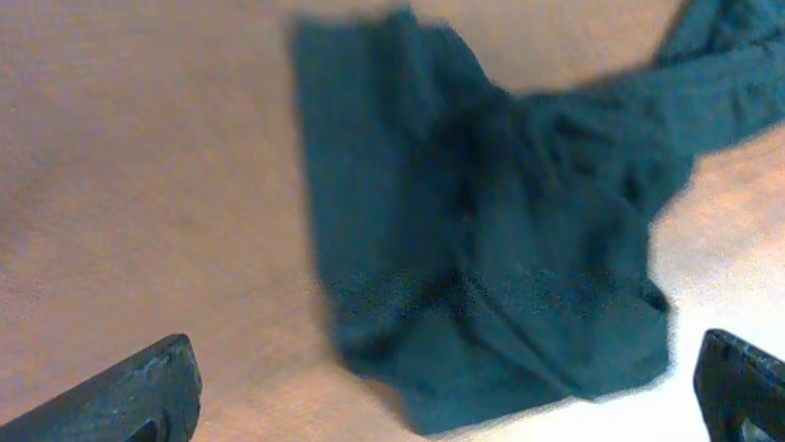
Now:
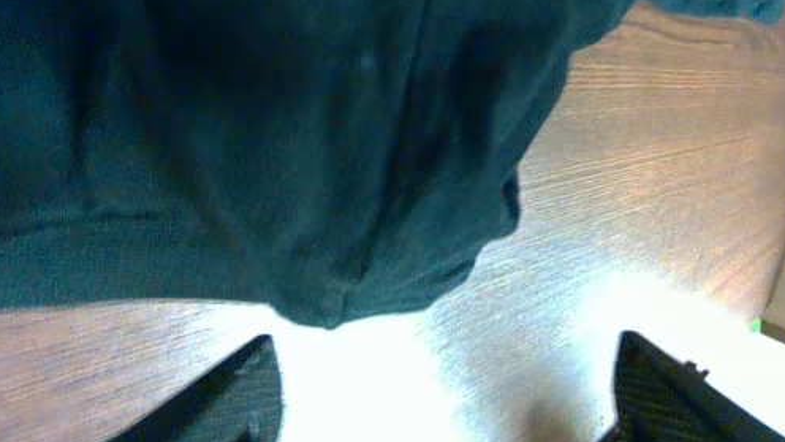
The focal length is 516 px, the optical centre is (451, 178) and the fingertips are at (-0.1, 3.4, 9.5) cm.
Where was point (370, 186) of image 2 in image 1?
[577, 317]
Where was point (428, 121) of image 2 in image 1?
[580, 282]
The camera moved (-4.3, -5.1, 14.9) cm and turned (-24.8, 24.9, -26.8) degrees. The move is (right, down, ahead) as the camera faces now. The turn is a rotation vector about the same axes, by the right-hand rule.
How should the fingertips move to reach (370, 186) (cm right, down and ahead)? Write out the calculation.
In image 1: (577, 317)
Lens distortion: small
Corrected for the turn = (577, 317) rotated by (24.8, -24.9, 26.8) degrees = (331, 82)
Parallax in y = 82 − 186 = -104 px
Pixels from centre = 82 − 178 = -96 px
Depth = (focal length × move down − pixels from centre × move ahead) ÷ parallax = (516 × (-5.1) − (-96) × 14.9) ÷ (-104) = (-2631.6 − (-1430.4)) ÷ (-104) = -1201.2 ÷ (-104) = 11.6 cm
Right of the camera = (x − centre x) × depth ÷ focal length = (370 − 451) × 11.6 ÷ 516 = -1.8 cm
Down from the camera = (y − centre y) × depth ÷ focal length = (186 − 178) × 11.6 ÷ 516 = 0.2 cm
Offset = (right, down, depth) − fingertips = (-1.8, 0.2, 11.6) − (-0.1, 3.4, 9.5) = (-1.7, -3.2, 2.1) cm
Would the fingertips close on that exact spot? no
